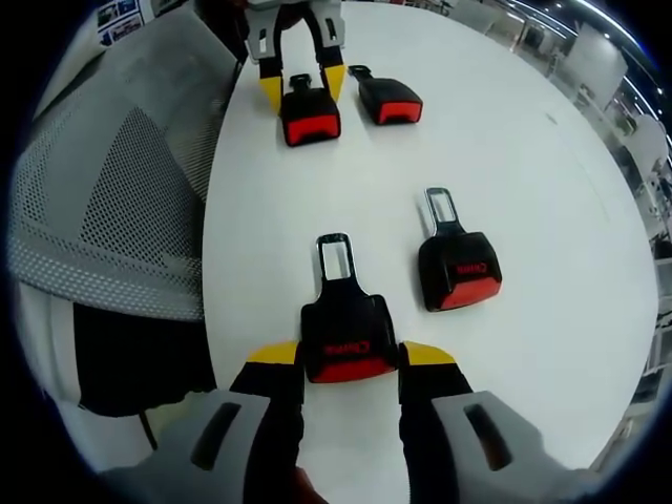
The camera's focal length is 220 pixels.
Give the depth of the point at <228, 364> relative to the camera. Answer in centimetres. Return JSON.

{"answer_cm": 12.2}

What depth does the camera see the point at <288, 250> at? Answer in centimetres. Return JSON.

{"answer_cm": 15.4}

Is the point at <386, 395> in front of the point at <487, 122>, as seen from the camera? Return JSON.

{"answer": true}

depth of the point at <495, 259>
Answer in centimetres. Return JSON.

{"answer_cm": 12.5}

